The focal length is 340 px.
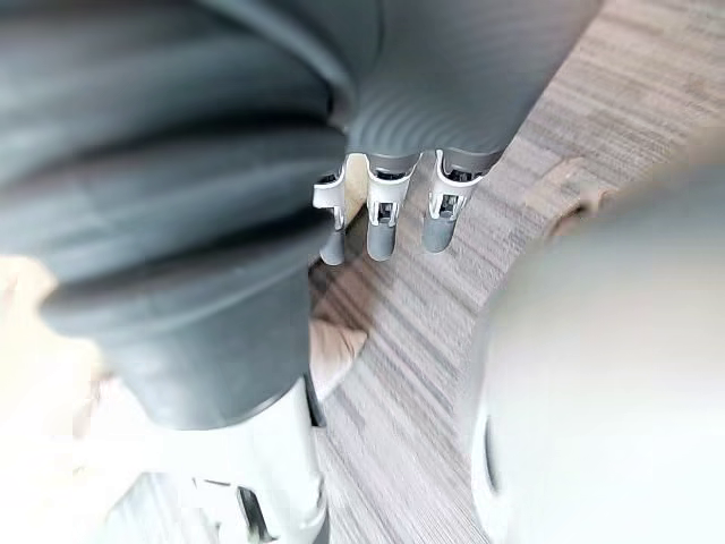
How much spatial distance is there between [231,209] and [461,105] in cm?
5.3

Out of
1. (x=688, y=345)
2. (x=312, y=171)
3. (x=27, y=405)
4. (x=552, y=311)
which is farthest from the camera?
(x=27, y=405)

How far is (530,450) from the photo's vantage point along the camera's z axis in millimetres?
105

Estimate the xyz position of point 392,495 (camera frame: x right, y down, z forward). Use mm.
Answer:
(71, 392, 638)

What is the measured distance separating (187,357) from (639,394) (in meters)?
0.104

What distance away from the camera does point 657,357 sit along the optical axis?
0.275 ft

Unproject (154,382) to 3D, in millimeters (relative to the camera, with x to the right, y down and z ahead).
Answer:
(-37, 18, 64)

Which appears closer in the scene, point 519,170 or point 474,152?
point 474,152

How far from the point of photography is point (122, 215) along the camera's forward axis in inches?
1.79

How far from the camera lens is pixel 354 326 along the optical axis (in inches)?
29.36

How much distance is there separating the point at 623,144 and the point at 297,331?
719mm

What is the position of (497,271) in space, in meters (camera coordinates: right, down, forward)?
(0.262, -0.026, 0.625)

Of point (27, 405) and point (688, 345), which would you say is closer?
point (688, 345)

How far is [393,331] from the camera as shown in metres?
0.701

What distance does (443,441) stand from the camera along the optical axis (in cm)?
61.3

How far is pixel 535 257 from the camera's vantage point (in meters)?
0.121

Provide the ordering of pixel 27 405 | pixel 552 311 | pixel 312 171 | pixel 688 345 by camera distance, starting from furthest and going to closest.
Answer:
pixel 27 405
pixel 552 311
pixel 688 345
pixel 312 171

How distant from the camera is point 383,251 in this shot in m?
0.190

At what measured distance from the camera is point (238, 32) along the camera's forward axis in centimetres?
4.1

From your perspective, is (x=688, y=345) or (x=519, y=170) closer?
(x=688, y=345)

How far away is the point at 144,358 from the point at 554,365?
0.341 feet

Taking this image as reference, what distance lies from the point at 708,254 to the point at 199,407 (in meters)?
0.124

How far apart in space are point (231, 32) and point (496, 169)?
2.337ft
